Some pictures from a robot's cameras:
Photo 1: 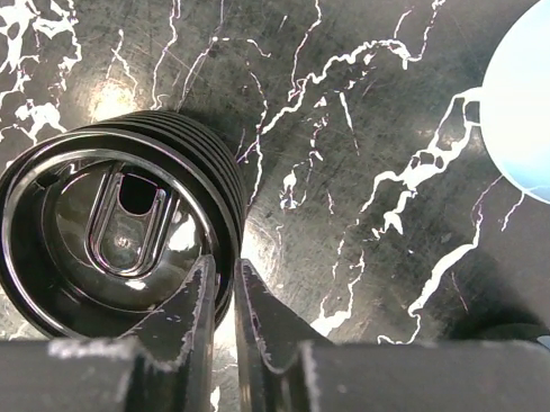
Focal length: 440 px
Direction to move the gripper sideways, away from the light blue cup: left.
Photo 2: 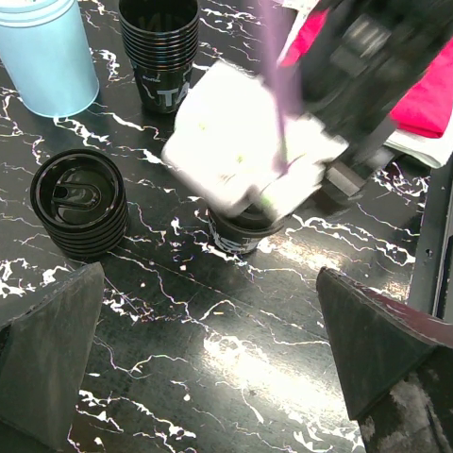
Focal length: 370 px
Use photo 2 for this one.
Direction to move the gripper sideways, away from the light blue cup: right.
